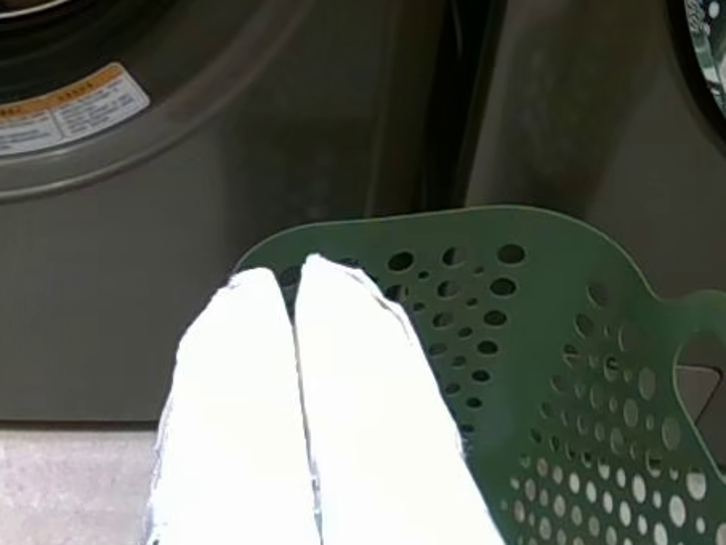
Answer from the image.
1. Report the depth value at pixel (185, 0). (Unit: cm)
Roughly 69.7cm from the viewpoint.
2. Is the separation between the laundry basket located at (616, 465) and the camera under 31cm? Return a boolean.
false
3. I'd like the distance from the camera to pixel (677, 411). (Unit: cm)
About 66.0cm from the camera.
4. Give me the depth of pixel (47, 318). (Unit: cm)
The depth is 83.8cm.
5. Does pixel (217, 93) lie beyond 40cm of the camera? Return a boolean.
true
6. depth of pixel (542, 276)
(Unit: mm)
778mm, roughly.
